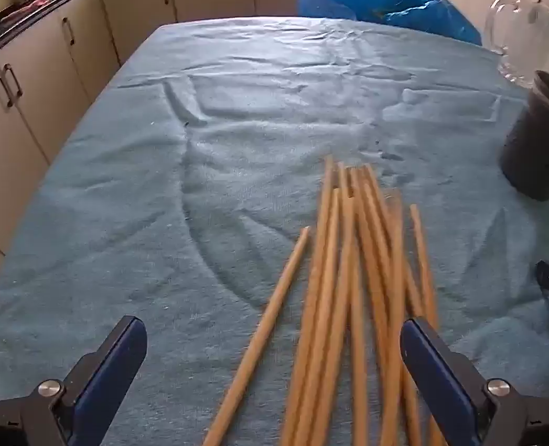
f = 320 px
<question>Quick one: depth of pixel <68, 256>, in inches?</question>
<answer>Roughly 8.0 inches.</answer>
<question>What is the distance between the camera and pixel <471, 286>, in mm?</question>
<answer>Roughly 178 millimetres.</answer>
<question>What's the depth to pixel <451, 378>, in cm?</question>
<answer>Roughly 7.2 centimetres.</answer>
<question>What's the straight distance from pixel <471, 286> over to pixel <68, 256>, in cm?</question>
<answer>Roughly 28.1 centimetres.</answer>
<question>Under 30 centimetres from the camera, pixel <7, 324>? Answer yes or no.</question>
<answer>Yes.</answer>
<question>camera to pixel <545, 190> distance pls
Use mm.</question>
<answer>Roughly 221 millimetres.</answer>
